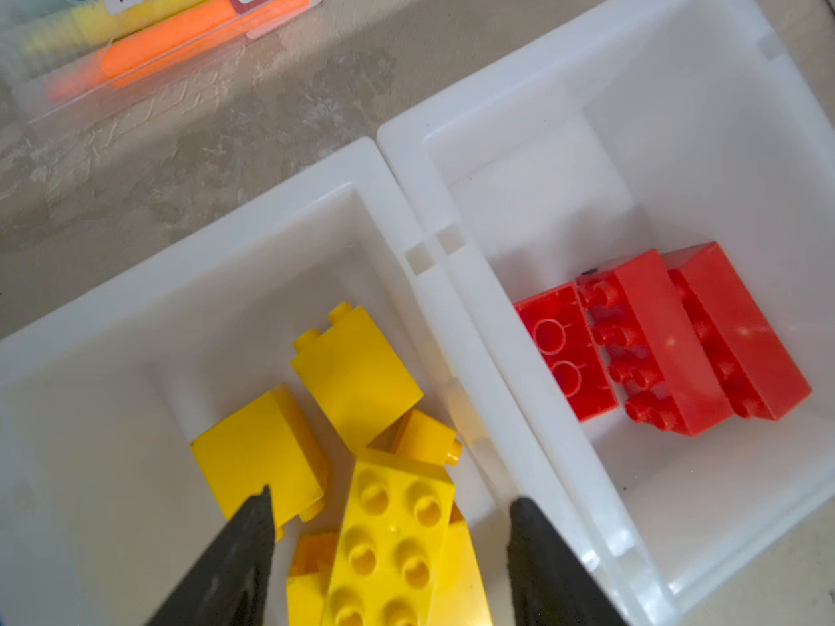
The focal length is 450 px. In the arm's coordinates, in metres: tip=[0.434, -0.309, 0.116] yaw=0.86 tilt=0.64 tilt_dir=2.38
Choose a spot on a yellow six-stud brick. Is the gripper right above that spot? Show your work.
Yellow six-stud brick: pixel (390, 563)
Where the gripper would land: (384, 472)
Offset right in the image: about 0.001 m
Offset up in the image: about -0.024 m
Image right, in the arm's axes = (cos(yaw), sin(yaw)) = (cos(0.86), sin(0.86)) = (0.652, 0.758)
Image up, in the arm's axes = (-sin(yaw), cos(yaw)) = (-0.758, 0.652)
Move = offset right * image right + offset up * image up = 0.001 * (0.652, 0.758) + (-0.024) * (-0.758, 0.652) = (0.019, -0.015) m
New position = tip + move = (0.434, -0.309) + (0.019, -0.015) = (0.453, -0.324) m
Length of the move = sqrt(0.019^2 + (-0.015)^2) = 0.024 m
Lined up (within 0.02 m)? 0.024 >= 0.02, so no
